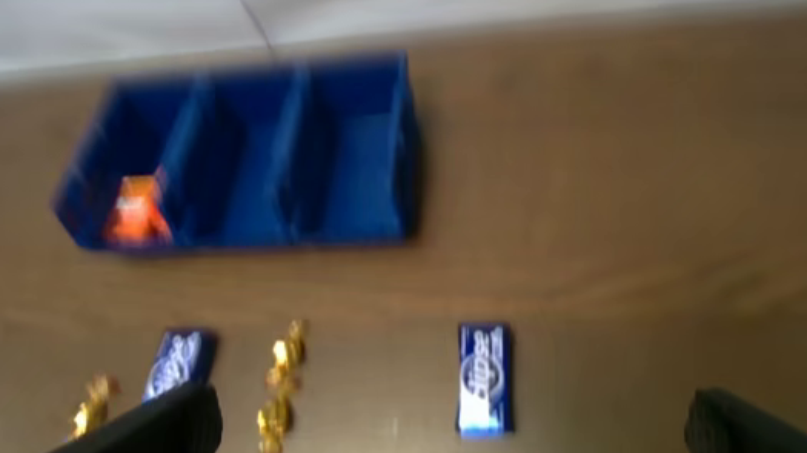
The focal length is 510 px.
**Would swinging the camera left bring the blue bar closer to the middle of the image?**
yes

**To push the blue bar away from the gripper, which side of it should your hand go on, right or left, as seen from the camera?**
right

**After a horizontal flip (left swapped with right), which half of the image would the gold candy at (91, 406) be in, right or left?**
right

